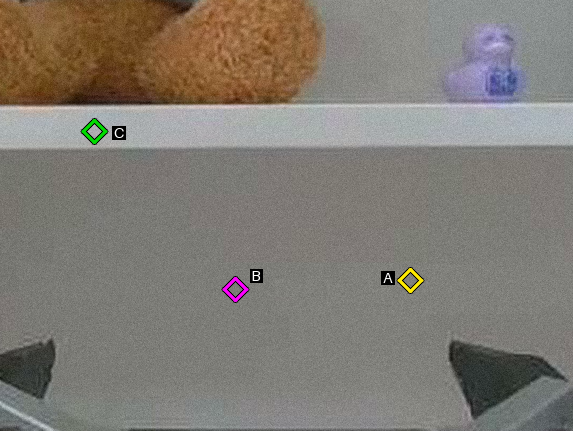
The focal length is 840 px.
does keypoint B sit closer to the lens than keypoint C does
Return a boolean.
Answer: False
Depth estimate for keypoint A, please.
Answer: Around 61.3 cm
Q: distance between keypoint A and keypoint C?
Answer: Around 32.6 cm
